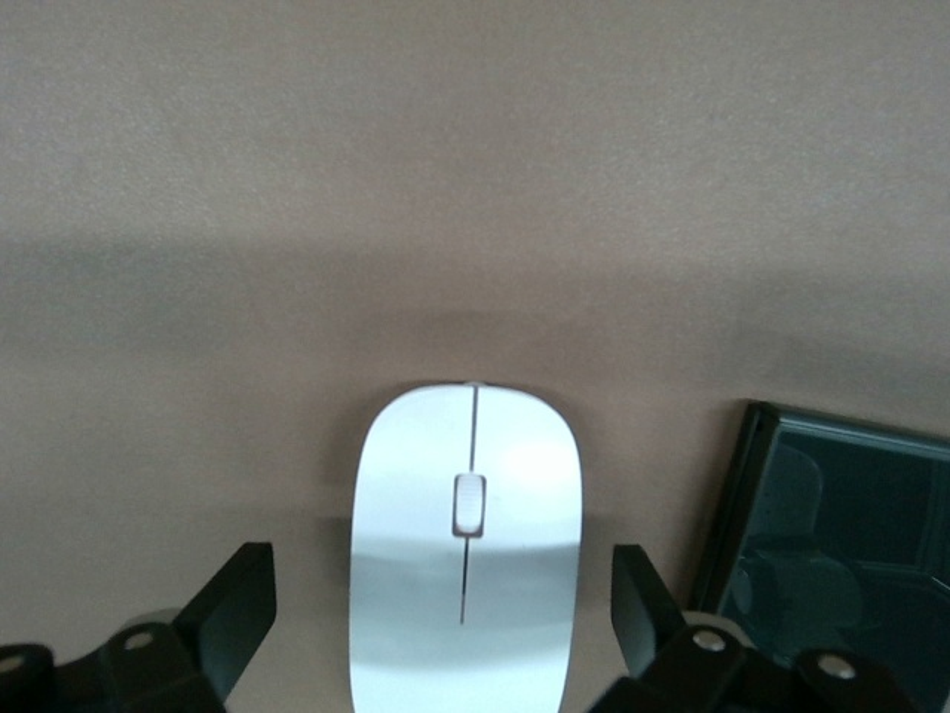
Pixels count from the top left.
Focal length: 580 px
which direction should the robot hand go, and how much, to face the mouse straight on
7 mm right, then 24 mm up
